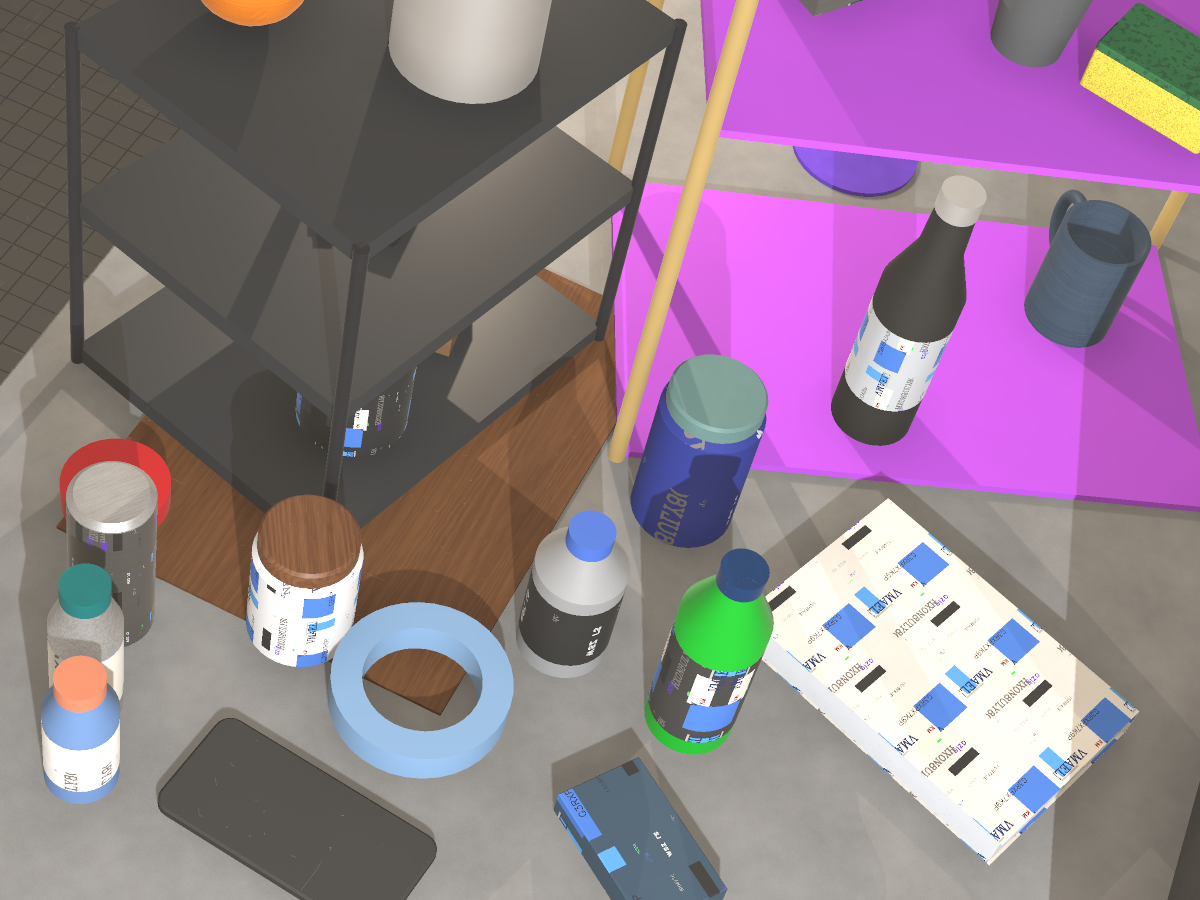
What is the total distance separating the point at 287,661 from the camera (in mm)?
1414

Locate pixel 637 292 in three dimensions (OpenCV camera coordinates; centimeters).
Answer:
(2.8, -11.7, 167.0)

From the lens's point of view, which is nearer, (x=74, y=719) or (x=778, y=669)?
(x=74, y=719)

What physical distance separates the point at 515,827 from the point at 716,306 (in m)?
0.468

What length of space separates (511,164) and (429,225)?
8.4cm

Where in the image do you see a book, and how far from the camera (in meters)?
(940, 679), 1.474 meters

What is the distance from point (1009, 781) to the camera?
56.46 inches

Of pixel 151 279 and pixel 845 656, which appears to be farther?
pixel 151 279

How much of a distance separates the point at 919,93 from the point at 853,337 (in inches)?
12.85

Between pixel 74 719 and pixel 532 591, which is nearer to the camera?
pixel 74 719

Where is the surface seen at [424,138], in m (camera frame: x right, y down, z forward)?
(-0.102, -0.181, 1.305)

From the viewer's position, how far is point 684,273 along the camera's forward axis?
169.0cm

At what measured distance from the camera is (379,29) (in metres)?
1.356

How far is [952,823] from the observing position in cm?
143.5

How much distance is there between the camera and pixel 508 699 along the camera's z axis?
1.409 metres

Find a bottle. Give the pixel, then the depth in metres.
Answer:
[711,656], 1.351 metres

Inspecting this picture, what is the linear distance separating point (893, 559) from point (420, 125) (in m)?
0.458

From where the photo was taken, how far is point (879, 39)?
4.619 ft

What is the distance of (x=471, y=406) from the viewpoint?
1562 mm
